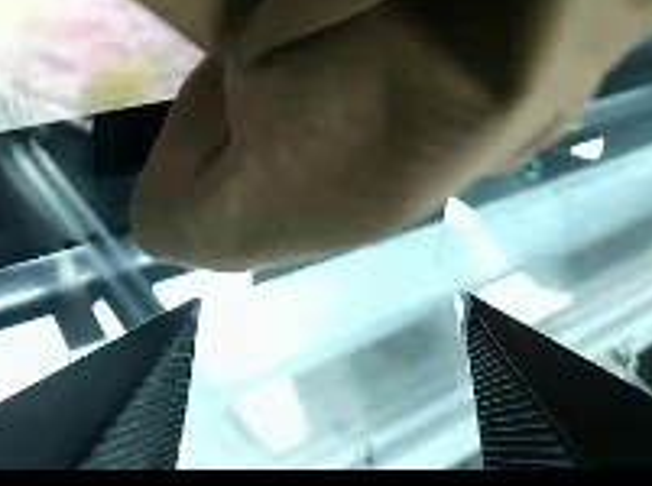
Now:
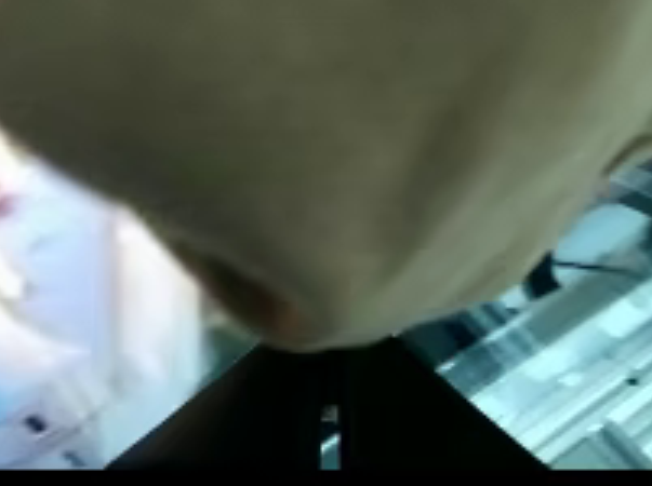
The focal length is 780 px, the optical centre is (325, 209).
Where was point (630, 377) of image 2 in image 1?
[370, 461]
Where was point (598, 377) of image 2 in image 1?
[323, 452]
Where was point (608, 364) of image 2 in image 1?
[336, 433]
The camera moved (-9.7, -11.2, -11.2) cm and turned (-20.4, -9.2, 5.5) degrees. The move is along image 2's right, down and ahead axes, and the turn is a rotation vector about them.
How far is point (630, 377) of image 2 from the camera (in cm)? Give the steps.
Same point in image 1: (370, 461)
Lens distortion: small
Without the rotation = (370, 461) rotated by (20.4, 9.2, -5.5) degrees = (504, 166)
Shift in y = 166 - 377 = -211 px
Pixels from centre = 166 - 209 = -43 px
Depth = (focal length * move down - pixels from centre * move ahead) / shift = (780 * (-11.2) - (-43) * (-11.2)) / (-211) = (-8736 - 481.6) / (-211) = -9217.6 / (-211) = 43.7 cm
